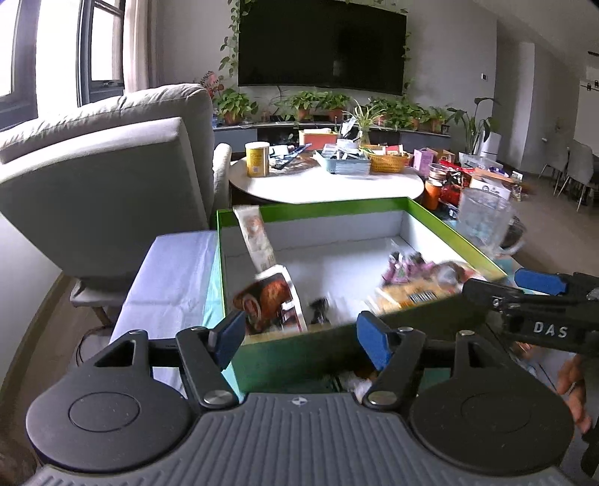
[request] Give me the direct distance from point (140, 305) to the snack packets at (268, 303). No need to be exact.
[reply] 16 centimeters
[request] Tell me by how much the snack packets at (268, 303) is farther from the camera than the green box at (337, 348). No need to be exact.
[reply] 6 centimeters
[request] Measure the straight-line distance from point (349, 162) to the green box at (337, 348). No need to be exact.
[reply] 88 centimeters
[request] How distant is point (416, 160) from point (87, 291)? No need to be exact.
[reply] 268 centimeters
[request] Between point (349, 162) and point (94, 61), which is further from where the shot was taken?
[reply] Point (94, 61)
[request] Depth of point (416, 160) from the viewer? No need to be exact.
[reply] 242 centimeters
